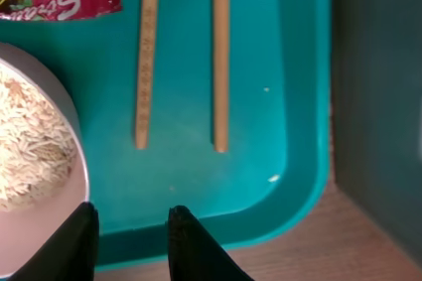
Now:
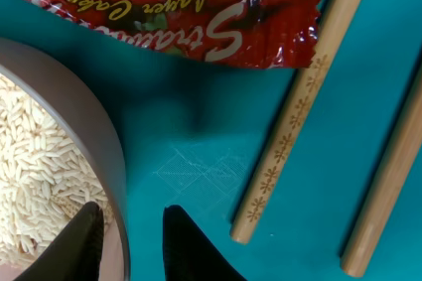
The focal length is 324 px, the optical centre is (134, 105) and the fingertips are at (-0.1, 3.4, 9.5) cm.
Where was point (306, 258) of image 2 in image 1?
[190, 150]
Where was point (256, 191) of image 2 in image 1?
[139, 108]
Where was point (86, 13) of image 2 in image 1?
out of view
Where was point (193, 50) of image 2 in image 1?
[49, 15]
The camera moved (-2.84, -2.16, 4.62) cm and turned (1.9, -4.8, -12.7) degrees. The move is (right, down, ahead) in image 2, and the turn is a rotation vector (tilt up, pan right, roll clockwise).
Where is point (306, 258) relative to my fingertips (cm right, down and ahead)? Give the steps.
In image 1: (190, 150)
Lens distortion: small
Without the rotation = (190, 150) rotated by (-1.9, 4.8, 12.7) degrees = (206, 176)
Shift in x = 206 − 306 = -100 px
Pixels from centre = 206 − 134 = 72 px
Depth = (focal length × move right − pixels from centre × move ahead) ÷ shift = (324 × (-2.84) − 72 × 4.62) ÷ (-100) = (-920.16 − 332.64) ÷ (-100) = -1252.8 ÷ (-100) = 12.5 cm
Right of the camera = (x − centre x) × depth ÷ focal length = (306 − 134) × 12.5 ÷ 324 = 6.6 cm
Down from the camera = (y − centre y) × depth ÷ focal length = (258 − 105) × 12.5 ÷ 324 = 5.9 cm
Offset = (right, down, depth) − fingertips = (6.6, 5.9, 12.5) − (-0.1, 3.4, 9.5) = (6.7, 2.5, 3.0) cm
Between the fingers? no
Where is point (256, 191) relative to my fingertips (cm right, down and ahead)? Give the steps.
In image 1: (139, 108)
Lens distortion: small
Without the rotation = (139, 108) rotated by (-1.9, 4.8, 12.7) degrees = (164, 123)
Shift in x = 164 − 256 = -92 px
Pixels from centre = 164 − 134 = 30 px
Depth = (focal length × move right − pixels from centre × move ahead) ÷ shift = (324 × (-2.84) − 30 × 4.62) ÷ (-92) = (-920.16 − 138.6) ÷ (-92) = -1058.76 ÷ (-92) = 11.5 cm
Right of the camera = (x − centre x) × depth ÷ focal length = (256 − 134) × 11.5 ÷ 324 = 4.3 cm
Down from the camera = (y − centre y) × depth ÷ focal length = (191 − 105) × 11.5 ÷ 324 = 3.1 cm
Offset = (right, down, depth) − fingertips = (4.3, 3.1, 11.5) − (-0.1, 3.4, 9.5) = (4.4, -0.3, 2.0) cm
Between the fingers? no
